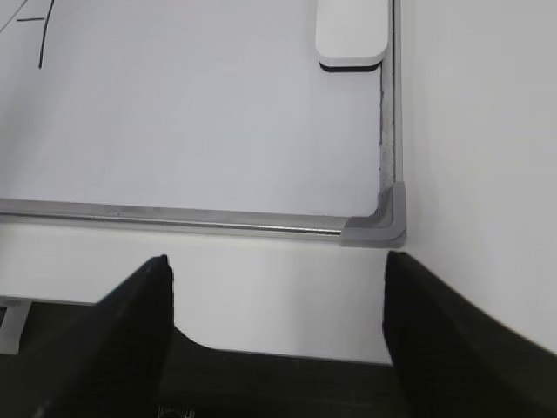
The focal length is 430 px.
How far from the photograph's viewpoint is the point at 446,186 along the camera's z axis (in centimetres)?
30.2

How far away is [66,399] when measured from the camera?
2.38 inches

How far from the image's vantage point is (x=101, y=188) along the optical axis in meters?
0.34

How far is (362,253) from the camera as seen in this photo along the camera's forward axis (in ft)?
0.94

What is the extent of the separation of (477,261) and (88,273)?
0.27 m

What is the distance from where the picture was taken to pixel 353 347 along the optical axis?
0.26 metres

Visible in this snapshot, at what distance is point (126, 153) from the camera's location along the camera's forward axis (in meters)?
0.35

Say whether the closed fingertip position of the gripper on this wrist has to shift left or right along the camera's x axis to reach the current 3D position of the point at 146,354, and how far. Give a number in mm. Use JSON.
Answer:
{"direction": "left", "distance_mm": 29}

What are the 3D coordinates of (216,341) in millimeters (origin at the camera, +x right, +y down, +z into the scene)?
(-41, 95, 273)

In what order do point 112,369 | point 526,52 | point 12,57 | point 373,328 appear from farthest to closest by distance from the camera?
1. point 12,57
2. point 526,52
3. point 373,328
4. point 112,369

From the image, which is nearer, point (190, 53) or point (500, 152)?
point (500, 152)

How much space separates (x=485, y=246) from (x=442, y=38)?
0.19 meters

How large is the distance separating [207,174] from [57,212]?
4.60 inches

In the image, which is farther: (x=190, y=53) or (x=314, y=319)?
(x=190, y=53)

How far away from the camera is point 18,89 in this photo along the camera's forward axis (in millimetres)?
410

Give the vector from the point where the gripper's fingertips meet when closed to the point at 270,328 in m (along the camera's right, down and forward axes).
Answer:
(-0.005, 0.061, 0.151)

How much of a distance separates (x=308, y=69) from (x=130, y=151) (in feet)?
0.55

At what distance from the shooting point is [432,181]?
1.003 ft

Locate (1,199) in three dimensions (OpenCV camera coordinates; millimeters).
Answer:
(-225, 5, 347)

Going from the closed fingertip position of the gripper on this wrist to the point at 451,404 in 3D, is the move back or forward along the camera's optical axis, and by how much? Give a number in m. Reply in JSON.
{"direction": "back", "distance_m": 0.040}

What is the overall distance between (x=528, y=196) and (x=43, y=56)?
1.464 ft

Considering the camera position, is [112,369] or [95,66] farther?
[95,66]

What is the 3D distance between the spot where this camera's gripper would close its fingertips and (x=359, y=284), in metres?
0.17

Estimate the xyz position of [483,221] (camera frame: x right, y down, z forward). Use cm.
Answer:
(13.5, 1.9, 28.7)

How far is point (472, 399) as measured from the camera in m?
0.07

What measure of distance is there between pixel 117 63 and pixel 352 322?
317mm

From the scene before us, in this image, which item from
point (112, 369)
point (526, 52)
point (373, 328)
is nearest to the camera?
point (112, 369)
